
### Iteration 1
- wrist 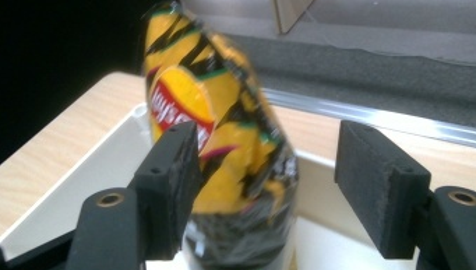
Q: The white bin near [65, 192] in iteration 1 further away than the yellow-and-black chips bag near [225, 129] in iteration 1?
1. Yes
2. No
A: 1
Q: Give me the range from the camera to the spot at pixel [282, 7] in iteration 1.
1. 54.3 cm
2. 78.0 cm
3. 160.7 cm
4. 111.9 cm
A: 3

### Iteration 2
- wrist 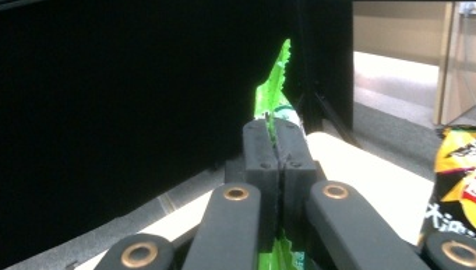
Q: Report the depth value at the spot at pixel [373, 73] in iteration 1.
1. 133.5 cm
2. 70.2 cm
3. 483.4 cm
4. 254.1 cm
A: 1

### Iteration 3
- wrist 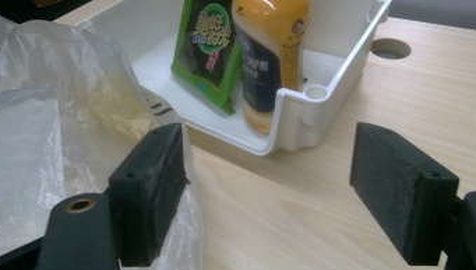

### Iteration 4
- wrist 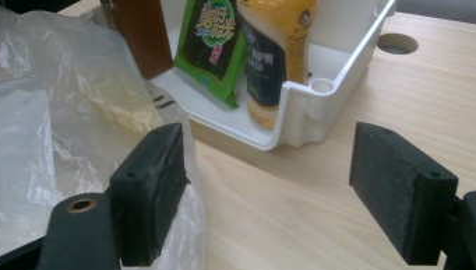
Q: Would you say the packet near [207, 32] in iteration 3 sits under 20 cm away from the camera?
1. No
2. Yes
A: 1

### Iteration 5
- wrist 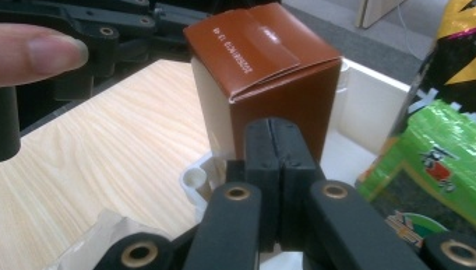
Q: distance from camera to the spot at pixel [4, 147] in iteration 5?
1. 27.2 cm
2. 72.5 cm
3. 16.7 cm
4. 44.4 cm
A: 3
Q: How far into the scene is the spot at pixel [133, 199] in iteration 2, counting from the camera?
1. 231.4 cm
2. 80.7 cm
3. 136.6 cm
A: 3
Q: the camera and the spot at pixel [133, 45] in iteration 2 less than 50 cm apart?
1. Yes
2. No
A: 2
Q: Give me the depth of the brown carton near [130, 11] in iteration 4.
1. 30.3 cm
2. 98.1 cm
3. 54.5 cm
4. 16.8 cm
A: 1
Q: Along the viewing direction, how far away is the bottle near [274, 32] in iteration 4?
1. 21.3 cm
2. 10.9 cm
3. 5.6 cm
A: 1
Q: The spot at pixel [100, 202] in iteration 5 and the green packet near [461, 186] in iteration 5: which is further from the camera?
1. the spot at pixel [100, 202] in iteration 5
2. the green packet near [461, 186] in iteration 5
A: 1
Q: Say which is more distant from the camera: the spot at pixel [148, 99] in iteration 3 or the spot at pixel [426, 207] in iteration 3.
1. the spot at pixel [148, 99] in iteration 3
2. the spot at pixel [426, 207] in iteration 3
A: 1
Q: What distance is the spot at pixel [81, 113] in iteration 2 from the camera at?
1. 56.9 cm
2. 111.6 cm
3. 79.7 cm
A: 2
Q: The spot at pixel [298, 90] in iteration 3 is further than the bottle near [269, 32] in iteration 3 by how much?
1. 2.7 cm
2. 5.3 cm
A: 2
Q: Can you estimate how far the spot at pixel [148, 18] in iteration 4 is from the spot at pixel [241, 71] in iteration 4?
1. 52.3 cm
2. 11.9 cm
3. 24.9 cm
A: 2
